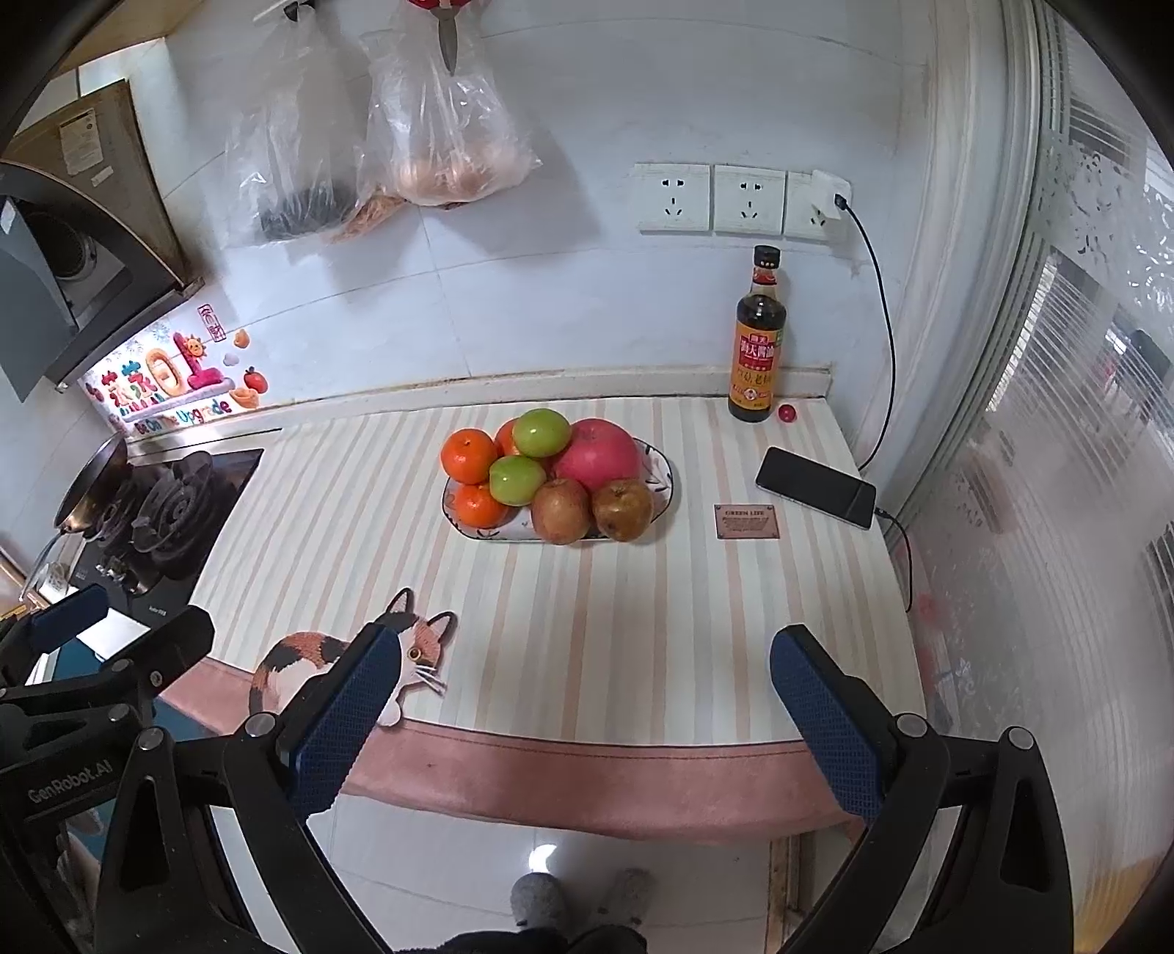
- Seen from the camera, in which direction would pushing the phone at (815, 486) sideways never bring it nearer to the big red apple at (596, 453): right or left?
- Right.
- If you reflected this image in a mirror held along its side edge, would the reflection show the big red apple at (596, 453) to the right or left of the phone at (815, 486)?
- Right.
